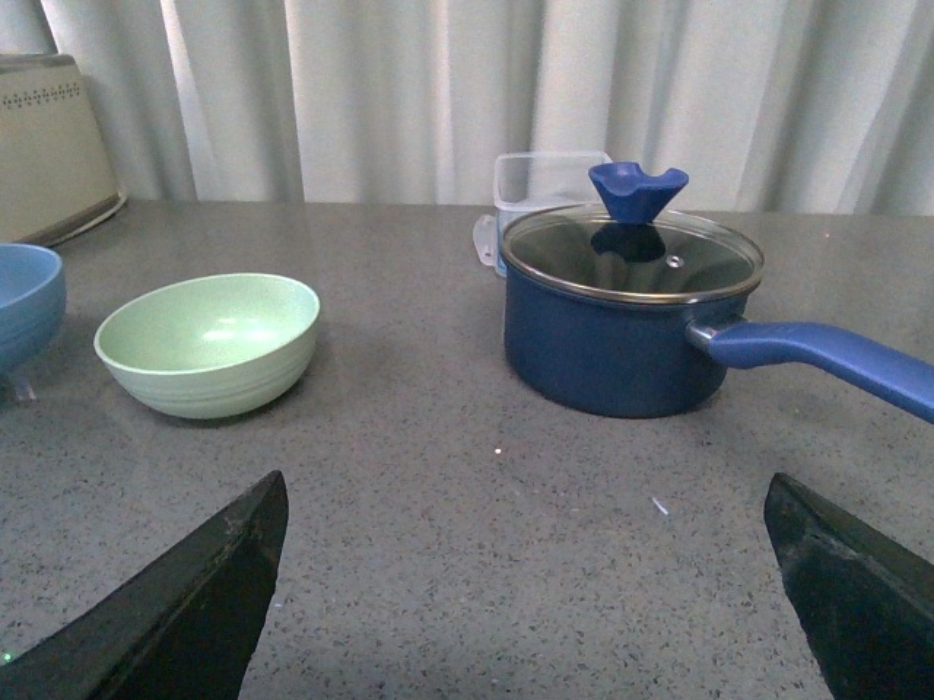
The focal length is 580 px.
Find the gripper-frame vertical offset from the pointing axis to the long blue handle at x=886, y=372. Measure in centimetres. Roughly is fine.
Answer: Down by 6 cm.
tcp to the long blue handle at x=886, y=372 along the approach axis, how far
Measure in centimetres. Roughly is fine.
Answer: ~14 cm.
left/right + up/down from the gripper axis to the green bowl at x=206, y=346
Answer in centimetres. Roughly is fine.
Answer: Left by 20 cm / down by 13 cm.
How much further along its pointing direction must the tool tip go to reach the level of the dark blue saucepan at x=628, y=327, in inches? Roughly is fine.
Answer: ~9 in.
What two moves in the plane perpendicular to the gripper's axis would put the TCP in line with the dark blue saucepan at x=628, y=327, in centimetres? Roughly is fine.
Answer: Right by 8 cm / down by 8 cm.
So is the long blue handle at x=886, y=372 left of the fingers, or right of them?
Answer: Right.
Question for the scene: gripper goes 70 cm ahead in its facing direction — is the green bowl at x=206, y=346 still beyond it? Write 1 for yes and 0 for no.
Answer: 0
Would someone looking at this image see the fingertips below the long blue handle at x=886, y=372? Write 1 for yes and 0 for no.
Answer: 1.
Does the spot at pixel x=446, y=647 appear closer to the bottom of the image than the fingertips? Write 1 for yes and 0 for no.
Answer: 1.
